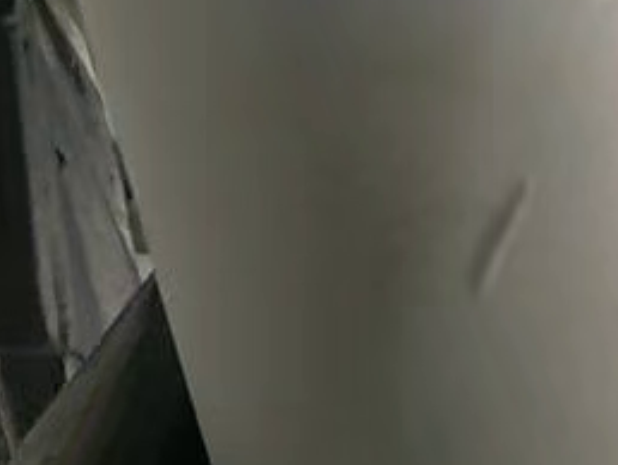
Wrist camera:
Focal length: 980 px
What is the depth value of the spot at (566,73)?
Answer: Somewhere near 51 millimetres.
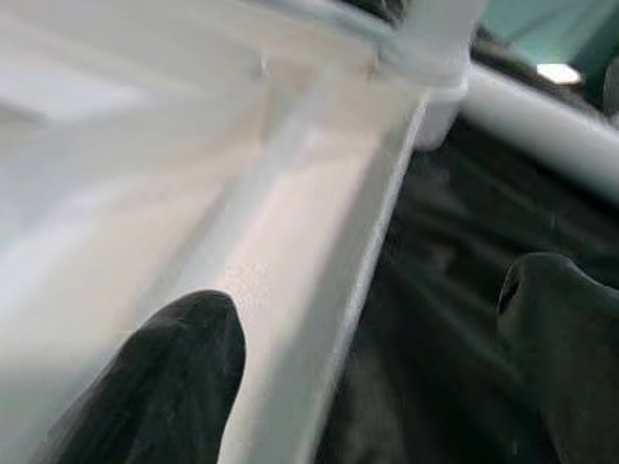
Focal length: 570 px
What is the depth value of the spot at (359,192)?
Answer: Somewhere near 220 millimetres.
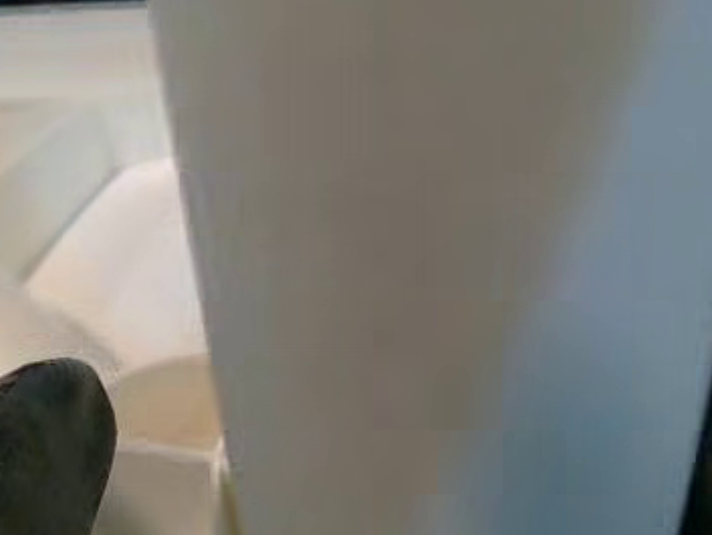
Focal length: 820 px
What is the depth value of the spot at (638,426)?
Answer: Somewhere near 62 millimetres.
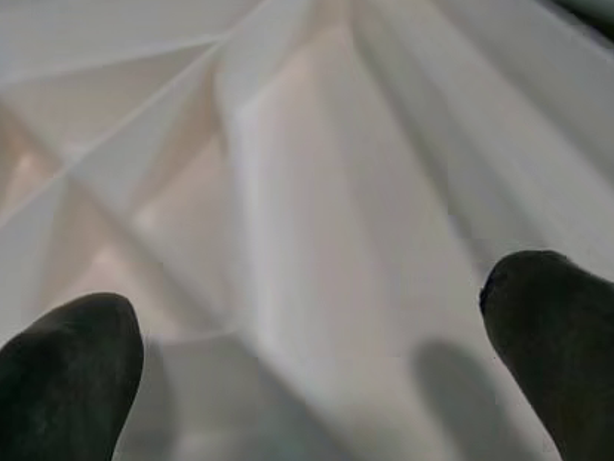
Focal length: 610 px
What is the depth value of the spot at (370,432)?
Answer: Somewhere near 131 millimetres.
